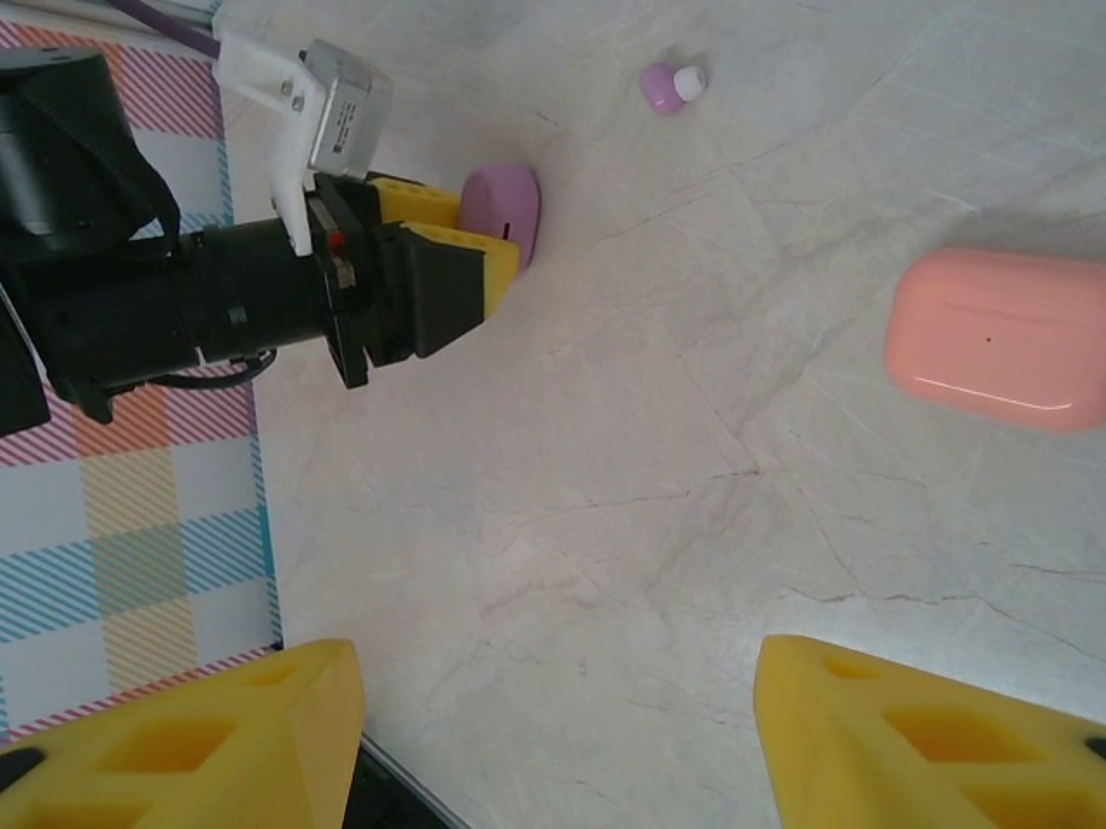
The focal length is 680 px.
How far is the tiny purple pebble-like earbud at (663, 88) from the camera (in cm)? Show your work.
Actual size ≈ 2.1 cm
Edges: (647, 100), (694, 66)
Size in pixels = √((694 − 647)² + (100 − 66)²) = 58 px
Depth = focal length × actual size / size in pixels = 680 × 2.1 / 58 = 24.6 cm
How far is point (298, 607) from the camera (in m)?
0.711
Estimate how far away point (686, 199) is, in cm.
27.4
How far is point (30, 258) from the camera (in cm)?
23.3
